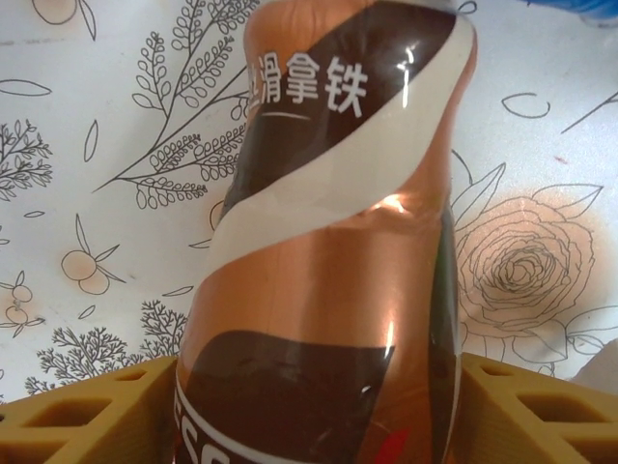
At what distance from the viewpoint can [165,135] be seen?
0.091m

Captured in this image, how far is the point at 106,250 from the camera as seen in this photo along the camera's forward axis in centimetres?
10.5

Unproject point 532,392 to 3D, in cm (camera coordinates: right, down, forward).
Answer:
(4.2, 3.0, 7.0)

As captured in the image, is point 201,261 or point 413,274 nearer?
point 413,274

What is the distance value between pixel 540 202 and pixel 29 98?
0.126 m

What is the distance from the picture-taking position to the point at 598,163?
8.9 cm

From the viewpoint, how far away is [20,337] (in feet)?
0.393

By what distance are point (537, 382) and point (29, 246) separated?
0.424ft

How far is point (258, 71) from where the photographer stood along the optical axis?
63 millimetres

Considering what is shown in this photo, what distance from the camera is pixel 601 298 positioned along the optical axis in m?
0.104

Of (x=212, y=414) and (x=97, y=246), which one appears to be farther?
(x=97, y=246)

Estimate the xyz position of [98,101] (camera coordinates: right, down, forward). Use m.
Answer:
(-0.048, -0.031, 0.089)

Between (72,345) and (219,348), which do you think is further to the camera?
(72,345)

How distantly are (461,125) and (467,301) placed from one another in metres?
0.049

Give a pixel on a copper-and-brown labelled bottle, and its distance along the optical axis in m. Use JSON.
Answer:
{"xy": [329, 272], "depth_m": 0.058}

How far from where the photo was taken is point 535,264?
0.101 metres

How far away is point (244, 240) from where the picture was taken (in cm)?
6.3

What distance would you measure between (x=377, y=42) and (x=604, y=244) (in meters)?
0.085
